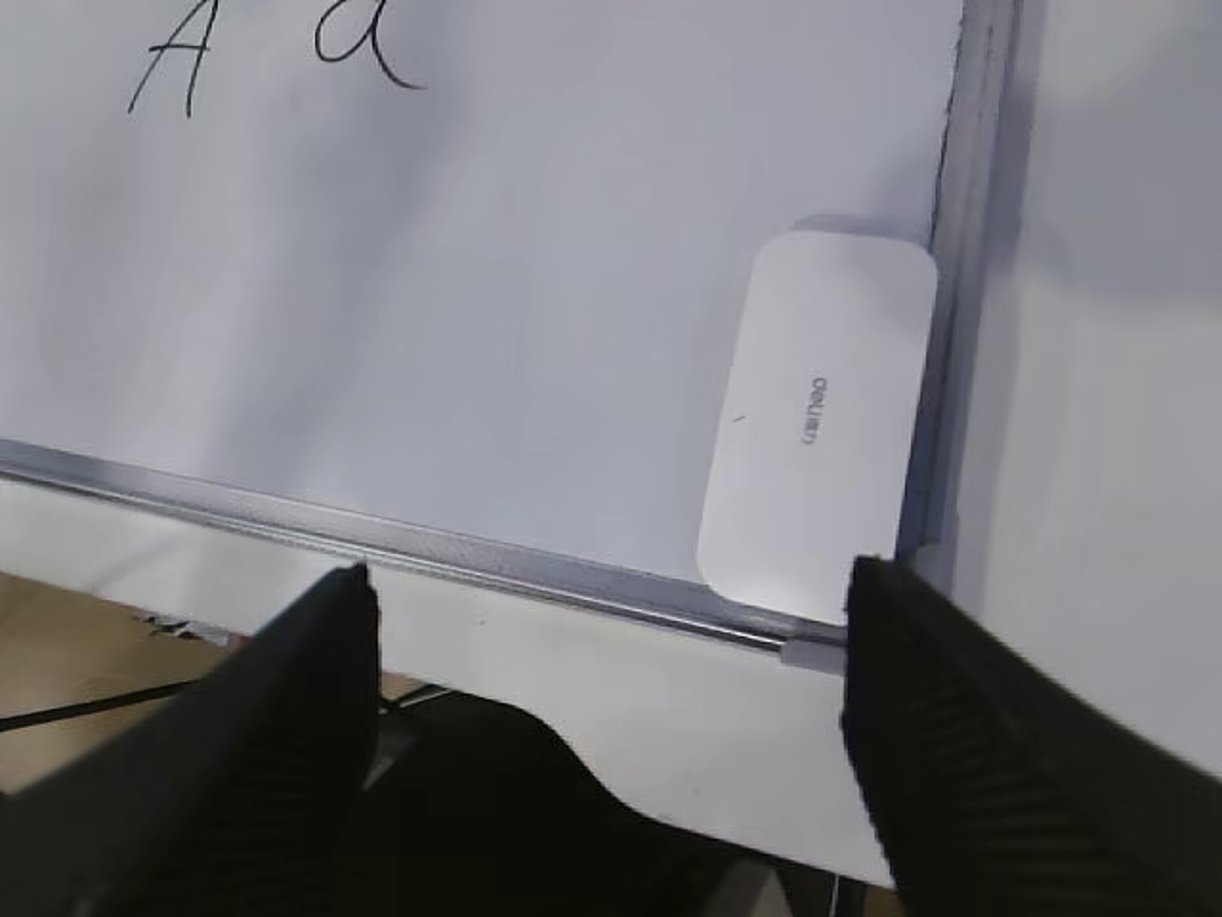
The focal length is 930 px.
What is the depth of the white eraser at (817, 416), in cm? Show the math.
Physical size ~ 13.2 cm
Edges: (785, 613), (848, 236)
Apparent size = sqrt((848 - 785)**2 + (613 - 236)**2) = 382 px
Depth = focal length * physical size / apparent size = 930 * 13.2 / 382 = 32.1 cm
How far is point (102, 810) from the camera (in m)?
0.069
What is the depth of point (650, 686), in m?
0.339
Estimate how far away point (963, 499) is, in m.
0.327
